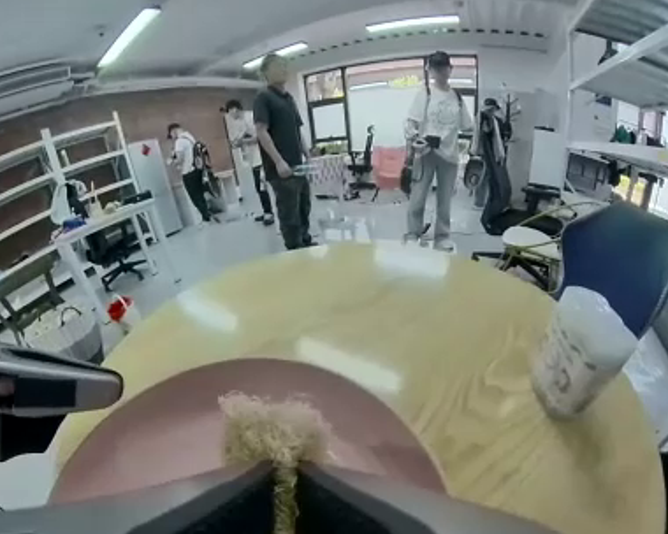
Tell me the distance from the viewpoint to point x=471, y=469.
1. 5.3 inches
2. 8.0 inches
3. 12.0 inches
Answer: 1
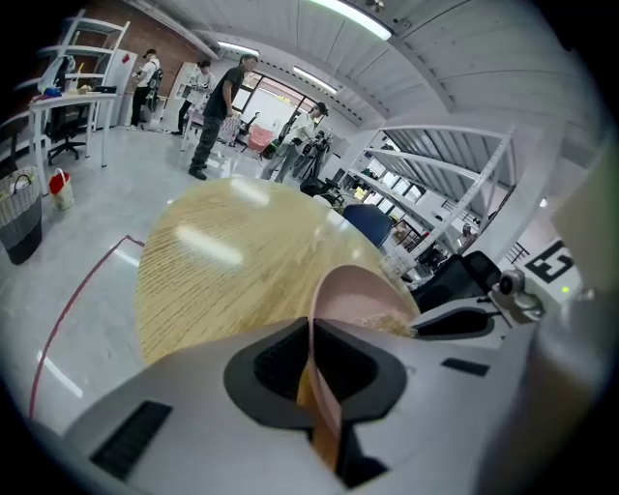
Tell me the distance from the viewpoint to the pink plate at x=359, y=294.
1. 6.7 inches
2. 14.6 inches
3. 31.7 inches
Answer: 1
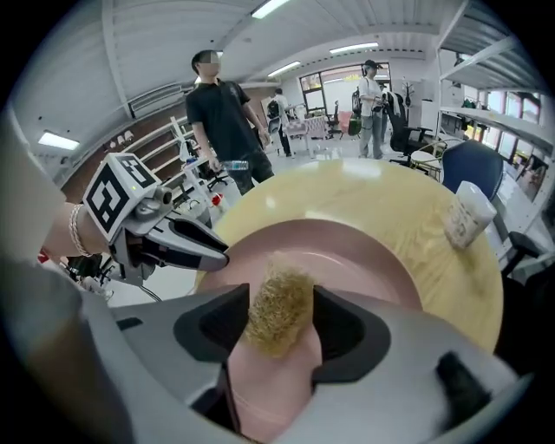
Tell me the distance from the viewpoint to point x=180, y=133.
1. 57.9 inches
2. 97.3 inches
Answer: 2
